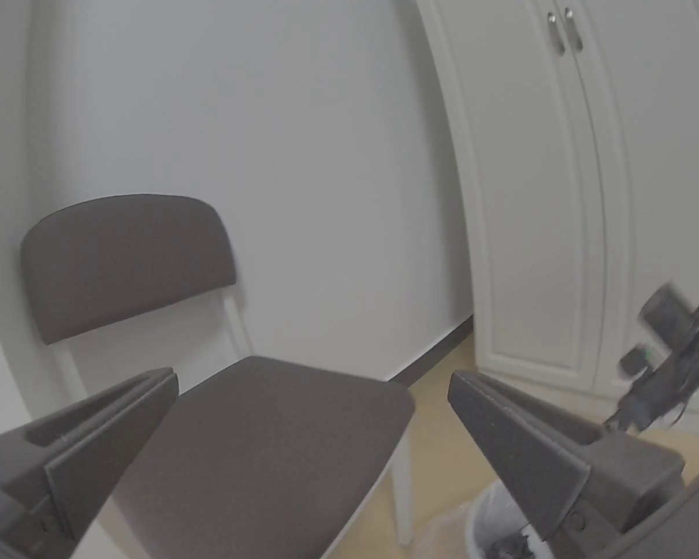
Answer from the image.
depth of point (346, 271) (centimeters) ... 87.4
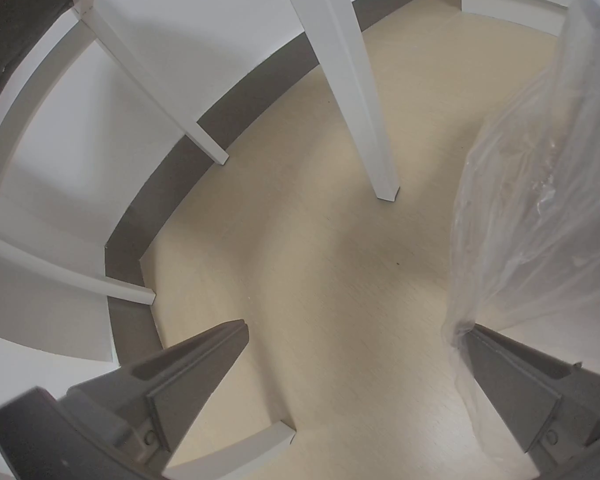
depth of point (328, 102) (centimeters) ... 40.1
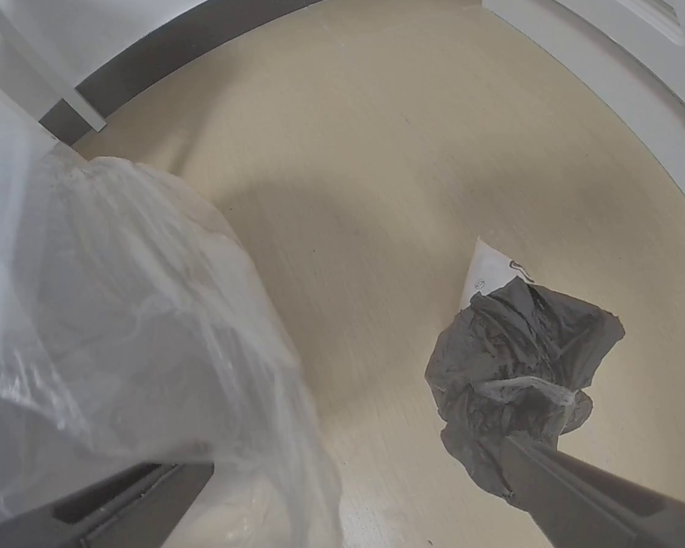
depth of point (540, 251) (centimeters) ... 26.5
